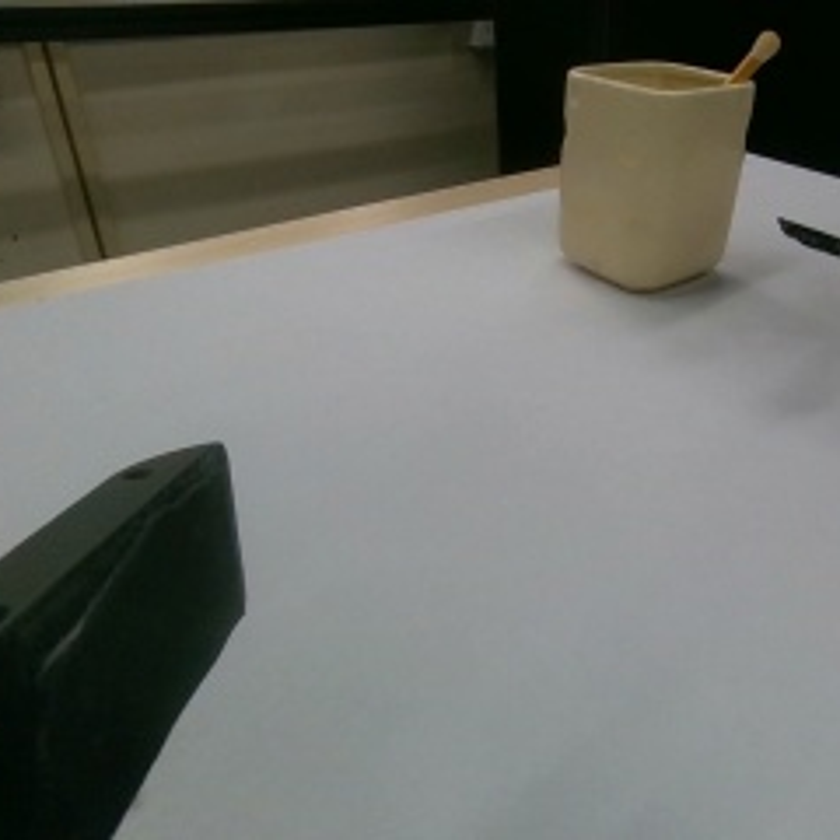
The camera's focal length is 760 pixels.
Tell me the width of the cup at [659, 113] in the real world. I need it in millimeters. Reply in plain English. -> The width of the cup at [659, 113] is 98 mm.
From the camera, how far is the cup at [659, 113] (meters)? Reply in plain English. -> The cup at [659, 113] sits 0.378 m from the camera.
